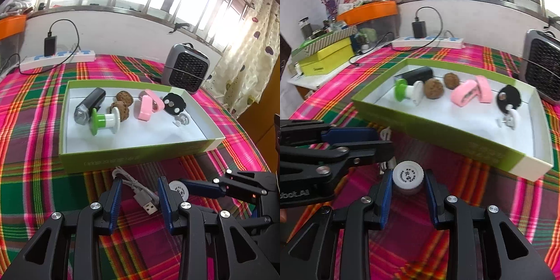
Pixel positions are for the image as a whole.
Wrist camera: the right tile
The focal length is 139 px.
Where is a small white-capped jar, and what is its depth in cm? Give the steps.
Pixel: (408, 175)
Opposite edges: (405, 194), (410, 160)
Span in pixels = √((410 - 405)² + (194 - 160)²) = 34 px
Physical span ≈ 3.0 cm
Depth = focal length · physical span / span in pixels = 139 · 3.0 / 34 = 12.3 cm
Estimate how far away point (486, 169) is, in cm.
11.9
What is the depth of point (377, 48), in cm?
47.8
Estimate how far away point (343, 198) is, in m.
0.124
